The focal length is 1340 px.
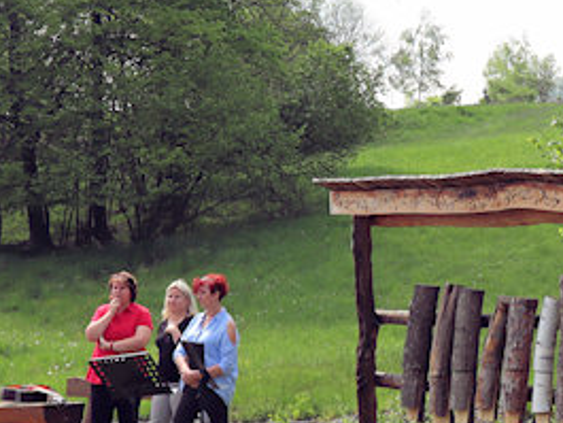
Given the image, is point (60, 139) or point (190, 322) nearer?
point (190, 322)

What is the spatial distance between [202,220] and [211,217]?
0.29 m

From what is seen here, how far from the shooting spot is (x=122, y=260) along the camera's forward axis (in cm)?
3389

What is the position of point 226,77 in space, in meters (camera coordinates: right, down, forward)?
(-1.36, -3.31, 33.13)

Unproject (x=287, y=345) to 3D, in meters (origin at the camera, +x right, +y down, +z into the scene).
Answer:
(0.11, 2.28, 23.07)

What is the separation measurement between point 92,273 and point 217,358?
71.9ft

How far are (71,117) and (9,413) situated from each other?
20795mm

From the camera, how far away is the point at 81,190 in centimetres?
3441

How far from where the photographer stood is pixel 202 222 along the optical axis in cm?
3708

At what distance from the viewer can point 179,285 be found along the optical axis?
1254cm

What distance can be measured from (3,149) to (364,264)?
899 inches

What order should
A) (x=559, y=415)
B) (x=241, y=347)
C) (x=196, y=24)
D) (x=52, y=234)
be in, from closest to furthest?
(x=559, y=415) < (x=241, y=347) < (x=196, y=24) < (x=52, y=234)

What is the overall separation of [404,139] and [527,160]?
14.2 m

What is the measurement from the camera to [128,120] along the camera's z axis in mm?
33392

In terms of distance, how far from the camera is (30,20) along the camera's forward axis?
33.5 m

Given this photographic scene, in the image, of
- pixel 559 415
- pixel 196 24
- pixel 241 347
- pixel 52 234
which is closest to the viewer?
pixel 559 415

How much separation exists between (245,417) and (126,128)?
16.7 m

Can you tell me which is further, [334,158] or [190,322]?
[334,158]

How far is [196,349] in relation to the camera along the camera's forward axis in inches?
426

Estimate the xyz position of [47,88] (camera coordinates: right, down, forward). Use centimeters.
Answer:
(-583, -308, 3370)

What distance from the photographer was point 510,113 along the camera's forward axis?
59.8 m

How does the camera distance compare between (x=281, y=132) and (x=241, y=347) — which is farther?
(x=281, y=132)

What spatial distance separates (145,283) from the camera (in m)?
31.9
